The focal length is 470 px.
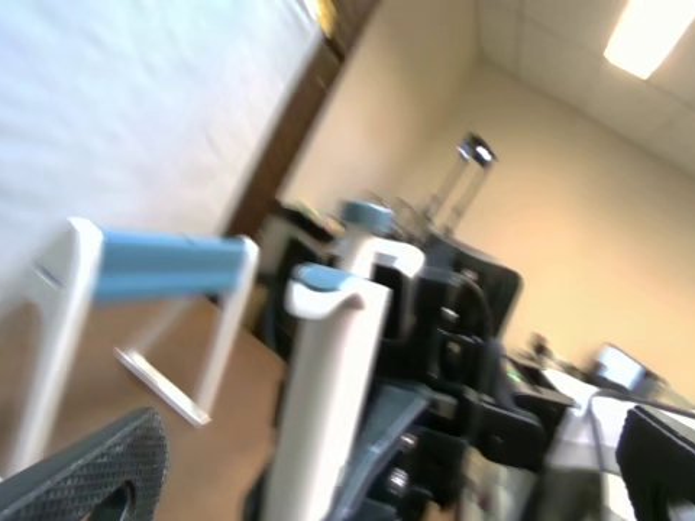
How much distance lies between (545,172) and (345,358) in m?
3.33

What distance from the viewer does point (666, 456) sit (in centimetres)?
7.3

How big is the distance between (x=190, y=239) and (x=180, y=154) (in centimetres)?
40.2

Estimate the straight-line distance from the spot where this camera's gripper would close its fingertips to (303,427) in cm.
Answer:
5.5

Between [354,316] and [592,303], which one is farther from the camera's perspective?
[592,303]

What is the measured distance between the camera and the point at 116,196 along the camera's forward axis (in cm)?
82.9

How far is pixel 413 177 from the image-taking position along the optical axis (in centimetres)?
343.4

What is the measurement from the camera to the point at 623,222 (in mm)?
2941

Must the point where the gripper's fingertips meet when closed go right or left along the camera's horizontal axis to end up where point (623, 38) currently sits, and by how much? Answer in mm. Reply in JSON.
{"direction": "right", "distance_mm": 1197}

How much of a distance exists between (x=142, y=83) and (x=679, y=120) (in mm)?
2744

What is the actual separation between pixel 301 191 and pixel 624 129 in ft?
6.87

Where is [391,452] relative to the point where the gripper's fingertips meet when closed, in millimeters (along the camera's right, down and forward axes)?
(10, 40, 88)

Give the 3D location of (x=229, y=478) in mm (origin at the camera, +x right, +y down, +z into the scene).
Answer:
(-163, 304, 663)

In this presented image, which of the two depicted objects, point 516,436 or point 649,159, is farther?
point 649,159

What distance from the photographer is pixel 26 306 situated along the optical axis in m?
0.47

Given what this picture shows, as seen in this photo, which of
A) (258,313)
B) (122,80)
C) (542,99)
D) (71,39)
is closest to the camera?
(71,39)

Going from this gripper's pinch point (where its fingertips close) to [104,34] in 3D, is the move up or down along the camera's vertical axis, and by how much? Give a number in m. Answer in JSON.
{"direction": "up", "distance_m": 0.348}

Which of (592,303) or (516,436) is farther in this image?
(592,303)

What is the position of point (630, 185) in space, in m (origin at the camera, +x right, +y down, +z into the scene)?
(1.857, -0.490, 2.941)

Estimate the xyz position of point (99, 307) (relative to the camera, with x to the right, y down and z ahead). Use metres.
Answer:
(-0.437, 0.083, 0.859)

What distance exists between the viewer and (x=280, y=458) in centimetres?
14.8

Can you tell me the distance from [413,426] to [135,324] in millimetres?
787

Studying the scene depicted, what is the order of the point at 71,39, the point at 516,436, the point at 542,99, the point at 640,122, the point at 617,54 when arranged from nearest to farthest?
the point at 516,436 → the point at 71,39 → the point at 617,54 → the point at 640,122 → the point at 542,99

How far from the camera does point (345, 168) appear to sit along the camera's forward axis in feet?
8.49

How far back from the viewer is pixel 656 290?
9.351 ft

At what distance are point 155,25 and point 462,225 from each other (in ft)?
9.15

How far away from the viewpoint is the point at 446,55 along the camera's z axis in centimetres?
292.1
